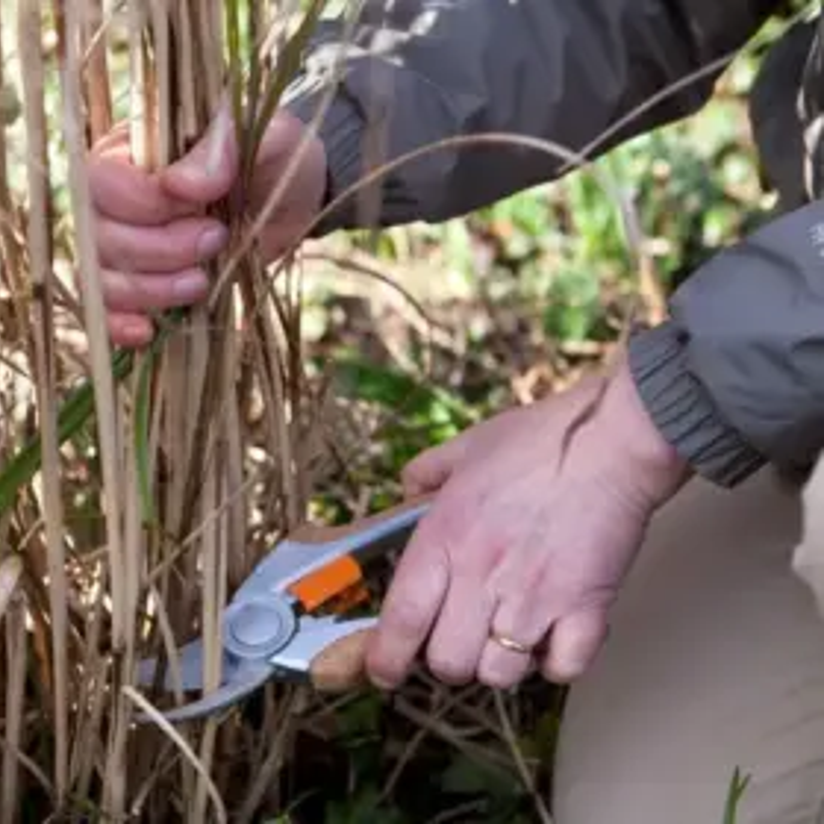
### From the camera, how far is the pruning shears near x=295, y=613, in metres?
1.412 m

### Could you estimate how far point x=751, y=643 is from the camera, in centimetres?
150.3 cm

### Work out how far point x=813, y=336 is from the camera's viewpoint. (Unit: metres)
1.342 m

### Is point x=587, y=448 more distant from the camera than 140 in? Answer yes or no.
no

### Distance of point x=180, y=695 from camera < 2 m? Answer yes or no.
yes

